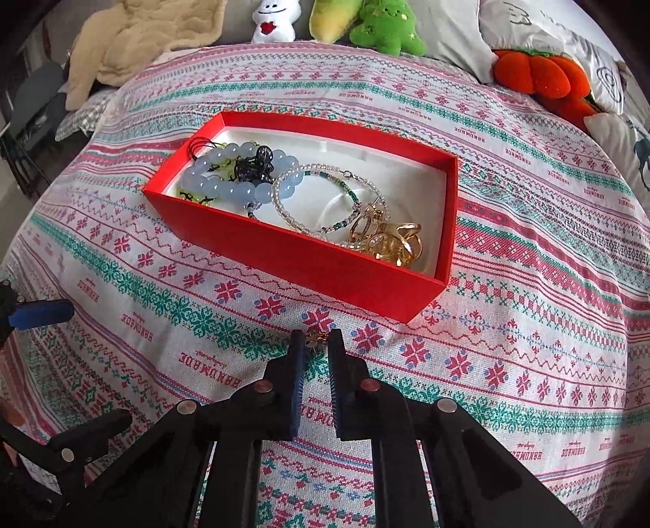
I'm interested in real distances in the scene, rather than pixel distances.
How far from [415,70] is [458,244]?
29.8cm

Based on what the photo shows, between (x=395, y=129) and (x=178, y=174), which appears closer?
(x=178, y=174)

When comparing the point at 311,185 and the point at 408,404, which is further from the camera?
the point at 311,185

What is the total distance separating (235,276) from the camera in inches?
6.24

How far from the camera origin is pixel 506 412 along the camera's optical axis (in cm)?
10.9

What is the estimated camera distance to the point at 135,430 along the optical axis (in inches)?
4.23

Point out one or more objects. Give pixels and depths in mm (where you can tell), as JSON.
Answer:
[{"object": "pale blue bead bracelet", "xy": [227, 178]}, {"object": "red box", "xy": [308, 267], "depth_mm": 129}, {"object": "black trinket", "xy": [254, 165], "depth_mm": 140}, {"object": "beige blanket", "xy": [134, 40]}, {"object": "patterned cloth", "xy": [507, 345], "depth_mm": 126}]

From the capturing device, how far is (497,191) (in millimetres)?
190

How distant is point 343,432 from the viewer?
0.064m

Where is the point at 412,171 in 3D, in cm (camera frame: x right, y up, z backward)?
(6.2, 6.8, -14.5)

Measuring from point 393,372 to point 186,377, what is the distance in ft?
0.405

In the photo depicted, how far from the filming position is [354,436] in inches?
2.47

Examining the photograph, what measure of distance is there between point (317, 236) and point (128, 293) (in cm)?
15.5

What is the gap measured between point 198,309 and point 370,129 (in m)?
0.163

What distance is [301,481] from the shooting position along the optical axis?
100mm

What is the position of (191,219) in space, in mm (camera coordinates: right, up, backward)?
(-78, 34, -136)

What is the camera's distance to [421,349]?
13.2 centimetres

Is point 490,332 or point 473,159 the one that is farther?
point 473,159
